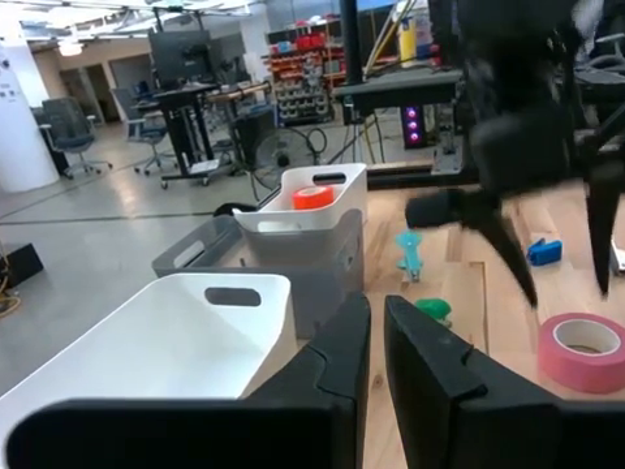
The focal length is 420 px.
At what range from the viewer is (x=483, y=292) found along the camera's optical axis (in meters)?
0.436

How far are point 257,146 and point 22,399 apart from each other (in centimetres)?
343.7

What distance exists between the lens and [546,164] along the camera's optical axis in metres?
0.228

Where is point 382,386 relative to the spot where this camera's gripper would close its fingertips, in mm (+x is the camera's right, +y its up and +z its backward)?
(40, -103, -228)

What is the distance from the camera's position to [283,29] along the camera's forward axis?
426.6cm

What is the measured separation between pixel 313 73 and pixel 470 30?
4203 millimetres

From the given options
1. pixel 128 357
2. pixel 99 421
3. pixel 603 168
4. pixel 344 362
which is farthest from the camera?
pixel 128 357

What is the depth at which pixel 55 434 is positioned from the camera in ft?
0.122

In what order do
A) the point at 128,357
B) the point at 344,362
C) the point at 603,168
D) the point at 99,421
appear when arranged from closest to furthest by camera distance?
the point at 99,421
the point at 344,362
the point at 603,168
the point at 128,357

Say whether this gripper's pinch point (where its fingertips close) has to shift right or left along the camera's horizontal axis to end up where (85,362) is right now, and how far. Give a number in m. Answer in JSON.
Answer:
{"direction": "left", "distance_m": 0.192}

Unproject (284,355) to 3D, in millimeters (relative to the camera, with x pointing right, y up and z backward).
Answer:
(-22, -96, -338)

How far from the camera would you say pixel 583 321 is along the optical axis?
324mm

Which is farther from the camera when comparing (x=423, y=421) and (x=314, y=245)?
(x=314, y=245)

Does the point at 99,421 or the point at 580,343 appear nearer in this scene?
the point at 99,421

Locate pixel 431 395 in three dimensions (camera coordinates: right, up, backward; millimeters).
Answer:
(19, -26, -66)

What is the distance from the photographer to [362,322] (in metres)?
0.085

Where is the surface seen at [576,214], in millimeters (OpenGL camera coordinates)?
(357, 27, -546)

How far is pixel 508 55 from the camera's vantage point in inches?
8.97

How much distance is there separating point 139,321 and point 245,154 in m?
3.336

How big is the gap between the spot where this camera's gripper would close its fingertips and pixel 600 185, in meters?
0.223

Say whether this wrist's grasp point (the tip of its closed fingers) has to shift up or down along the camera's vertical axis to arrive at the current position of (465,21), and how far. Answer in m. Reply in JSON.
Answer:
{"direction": "up", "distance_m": 0.131}

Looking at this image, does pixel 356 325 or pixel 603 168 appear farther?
pixel 603 168

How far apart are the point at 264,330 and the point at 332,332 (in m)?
0.357

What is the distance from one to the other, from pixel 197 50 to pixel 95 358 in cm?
376.4

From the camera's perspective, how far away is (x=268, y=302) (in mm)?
407

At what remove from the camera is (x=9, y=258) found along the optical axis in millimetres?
2781

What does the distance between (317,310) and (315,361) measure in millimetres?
371
